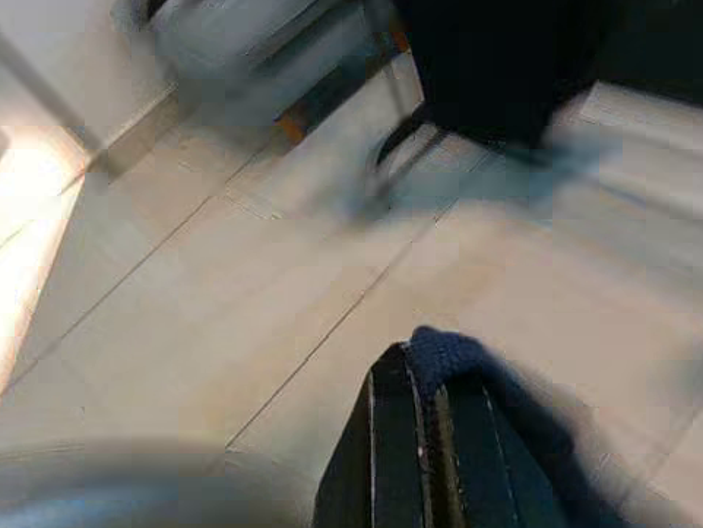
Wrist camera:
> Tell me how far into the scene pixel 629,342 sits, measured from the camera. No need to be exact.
33 inches
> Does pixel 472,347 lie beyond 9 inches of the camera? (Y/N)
N
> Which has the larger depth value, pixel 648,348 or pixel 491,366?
pixel 648,348
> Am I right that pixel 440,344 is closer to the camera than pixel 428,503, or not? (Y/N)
N
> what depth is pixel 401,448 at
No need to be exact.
3 inches
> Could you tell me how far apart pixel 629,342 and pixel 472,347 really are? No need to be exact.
34 inches
